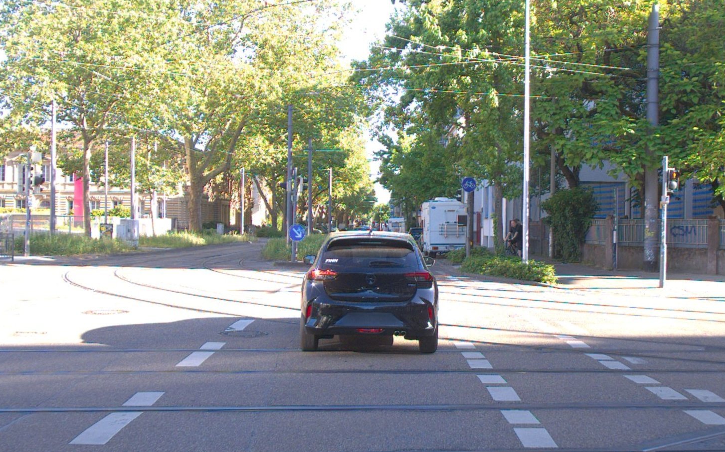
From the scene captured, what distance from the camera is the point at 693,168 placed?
83.4 feet

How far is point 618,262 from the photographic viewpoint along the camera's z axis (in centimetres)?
2776

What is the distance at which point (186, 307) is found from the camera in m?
15.5

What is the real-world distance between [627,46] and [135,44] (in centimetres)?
2174

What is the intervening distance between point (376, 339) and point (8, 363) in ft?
13.6

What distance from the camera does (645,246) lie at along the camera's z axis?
27618 mm

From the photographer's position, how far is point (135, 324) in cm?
1255

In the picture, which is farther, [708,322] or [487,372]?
[708,322]

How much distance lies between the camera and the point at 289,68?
190 feet

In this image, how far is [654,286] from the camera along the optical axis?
21.4 m

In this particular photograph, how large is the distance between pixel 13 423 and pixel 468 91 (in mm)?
21637

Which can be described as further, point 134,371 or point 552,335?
point 552,335

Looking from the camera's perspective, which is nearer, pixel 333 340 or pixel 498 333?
pixel 333 340

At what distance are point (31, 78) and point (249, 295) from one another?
77.5 ft

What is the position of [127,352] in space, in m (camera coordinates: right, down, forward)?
(-2.88, 1.48, 10.01)

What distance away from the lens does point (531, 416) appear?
6.67 meters

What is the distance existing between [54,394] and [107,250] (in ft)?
107

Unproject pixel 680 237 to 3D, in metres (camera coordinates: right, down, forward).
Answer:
(10.78, 0.38, 26.92)

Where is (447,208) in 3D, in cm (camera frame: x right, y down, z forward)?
(424, -83, 4031)

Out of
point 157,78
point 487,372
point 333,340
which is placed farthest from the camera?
point 157,78

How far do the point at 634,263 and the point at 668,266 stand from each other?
52.5 inches

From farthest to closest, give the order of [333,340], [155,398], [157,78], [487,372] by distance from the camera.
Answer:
1. [157,78]
2. [333,340]
3. [487,372]
4. [155,398]

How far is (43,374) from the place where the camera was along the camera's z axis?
859cm
